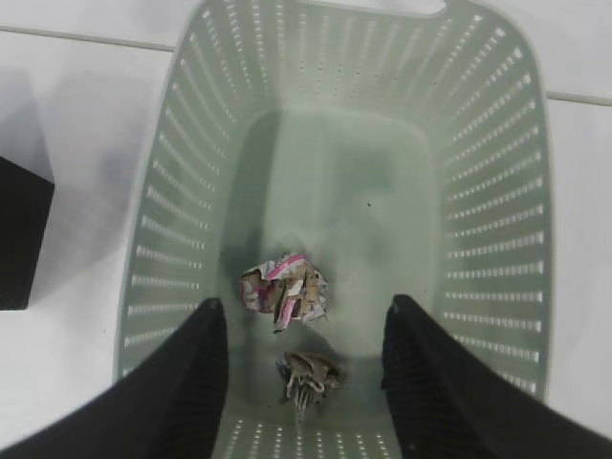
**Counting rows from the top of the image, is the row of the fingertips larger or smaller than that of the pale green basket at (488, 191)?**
The row number is larger for the fingertips.

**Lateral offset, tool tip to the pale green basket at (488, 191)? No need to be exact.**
Around 9cm right.

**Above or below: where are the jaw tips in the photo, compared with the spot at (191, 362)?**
In the photo, the jaw tips are above the spot at (191, 362).

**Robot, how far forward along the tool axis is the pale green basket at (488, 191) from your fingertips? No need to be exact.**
Looks like 11cm.

